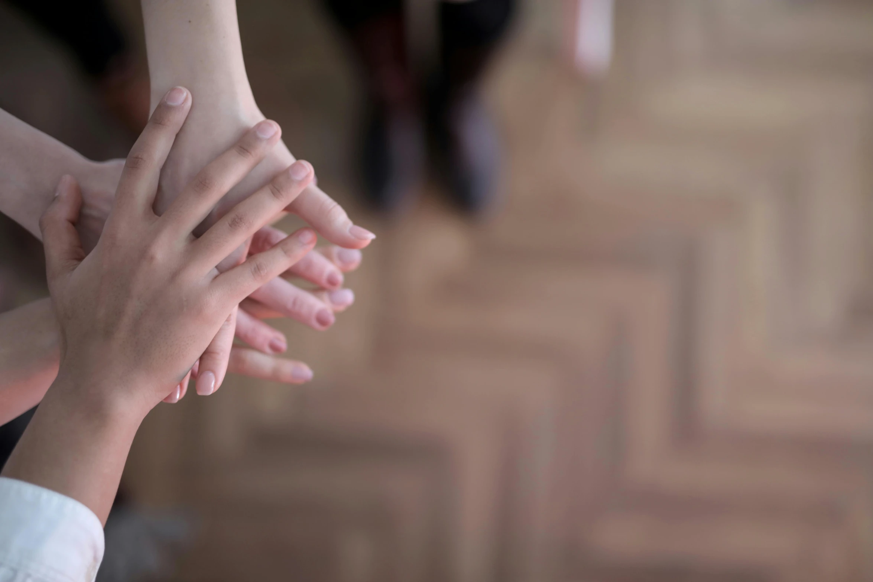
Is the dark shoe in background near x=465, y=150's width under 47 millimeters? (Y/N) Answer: N
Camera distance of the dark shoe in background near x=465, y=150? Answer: 1095 millimeters
